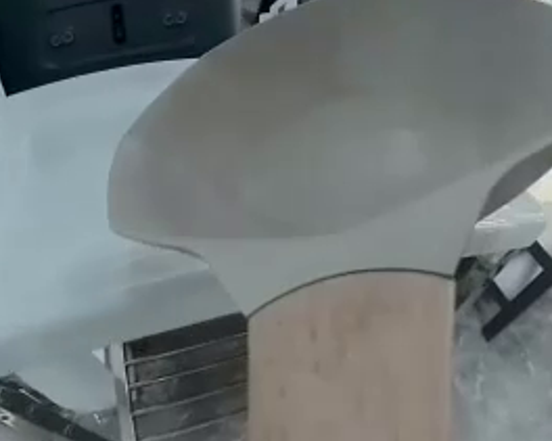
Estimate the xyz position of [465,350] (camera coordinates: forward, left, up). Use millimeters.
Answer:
(1006, -734, -477)

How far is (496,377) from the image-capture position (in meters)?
0.91

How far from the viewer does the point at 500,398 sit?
2.772 ft

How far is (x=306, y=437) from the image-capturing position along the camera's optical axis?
57 millimetres

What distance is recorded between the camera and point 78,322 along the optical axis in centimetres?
20.1

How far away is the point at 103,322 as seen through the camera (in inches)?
8.18

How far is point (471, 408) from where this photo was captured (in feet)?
2.70

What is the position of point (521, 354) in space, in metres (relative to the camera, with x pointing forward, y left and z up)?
(0.987, -1.033, -0.514)

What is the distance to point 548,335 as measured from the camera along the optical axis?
1060 millimetres

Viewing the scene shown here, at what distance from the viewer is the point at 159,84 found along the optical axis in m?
0.52

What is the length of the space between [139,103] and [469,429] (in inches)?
48.88

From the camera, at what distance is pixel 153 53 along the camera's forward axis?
0.71m

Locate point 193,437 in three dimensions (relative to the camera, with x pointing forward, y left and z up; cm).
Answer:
(77.7, 27.0, -60.8)
